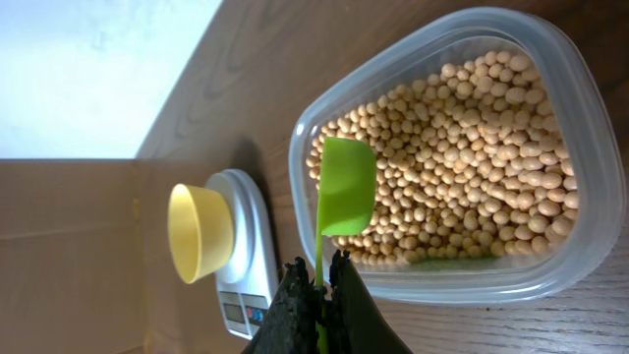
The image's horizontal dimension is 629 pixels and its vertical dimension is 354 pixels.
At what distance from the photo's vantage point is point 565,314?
0.162 metres

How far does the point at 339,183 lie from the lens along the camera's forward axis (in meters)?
0.117

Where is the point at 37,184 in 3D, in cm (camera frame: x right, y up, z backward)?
(-81.0, -2.7, -93.3)

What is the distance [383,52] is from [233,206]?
0.273m

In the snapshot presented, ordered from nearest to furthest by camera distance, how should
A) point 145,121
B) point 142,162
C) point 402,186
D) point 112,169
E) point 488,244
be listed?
point 488,244, point 402,186, point 145,121, point 142,162, point 112,169

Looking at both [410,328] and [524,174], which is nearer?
[524,174]

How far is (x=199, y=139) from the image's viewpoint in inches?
22.63

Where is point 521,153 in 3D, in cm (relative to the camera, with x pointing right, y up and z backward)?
(9.0, 0.9, -13.5)

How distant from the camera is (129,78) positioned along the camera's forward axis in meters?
0.636

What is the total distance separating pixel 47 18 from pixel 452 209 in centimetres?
59.8

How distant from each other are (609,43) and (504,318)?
15.2cm

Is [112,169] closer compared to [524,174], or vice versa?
[524,174]

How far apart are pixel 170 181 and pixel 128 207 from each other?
450mm

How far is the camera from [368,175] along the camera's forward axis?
0.122 metres

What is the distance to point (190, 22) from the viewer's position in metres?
0.514

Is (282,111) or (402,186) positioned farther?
(282,111)

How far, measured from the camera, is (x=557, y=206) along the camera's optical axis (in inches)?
4.88

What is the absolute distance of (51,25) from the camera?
0.473 metres

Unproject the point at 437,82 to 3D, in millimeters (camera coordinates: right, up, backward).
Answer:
(64, 47, -160)

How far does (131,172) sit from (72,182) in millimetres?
167

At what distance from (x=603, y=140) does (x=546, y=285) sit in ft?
0.163

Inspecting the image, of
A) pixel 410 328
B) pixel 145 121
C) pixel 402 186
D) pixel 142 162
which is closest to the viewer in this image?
pixel 402 186

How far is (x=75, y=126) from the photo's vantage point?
2.590 feet
